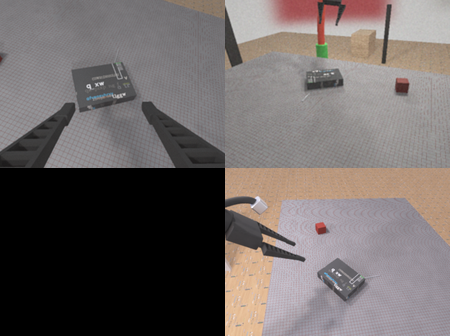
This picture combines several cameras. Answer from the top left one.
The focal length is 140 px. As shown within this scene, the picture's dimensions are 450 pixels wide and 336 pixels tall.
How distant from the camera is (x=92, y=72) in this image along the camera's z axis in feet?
1.327

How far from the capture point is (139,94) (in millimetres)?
428

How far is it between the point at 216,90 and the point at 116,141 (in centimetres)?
37.7

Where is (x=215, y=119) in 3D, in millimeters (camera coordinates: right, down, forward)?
(299, 103, 420)

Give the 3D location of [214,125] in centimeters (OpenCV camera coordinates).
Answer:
(28.7, 11.7, 41.0)

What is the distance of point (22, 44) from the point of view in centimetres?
46.6

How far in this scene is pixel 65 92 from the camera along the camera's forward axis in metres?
0.398

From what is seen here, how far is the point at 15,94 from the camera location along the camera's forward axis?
0.374 metres

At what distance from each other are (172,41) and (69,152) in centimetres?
53.7

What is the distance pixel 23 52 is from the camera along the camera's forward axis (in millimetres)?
450

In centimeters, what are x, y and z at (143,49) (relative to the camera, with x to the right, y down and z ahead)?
(11.5, -12.7, 53.2)

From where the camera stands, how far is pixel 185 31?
0.628 meters

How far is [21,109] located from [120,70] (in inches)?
11.07

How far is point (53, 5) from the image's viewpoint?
0.600 metres

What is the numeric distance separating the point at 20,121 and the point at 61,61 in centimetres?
20.8

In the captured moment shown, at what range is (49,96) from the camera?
0.385 metres
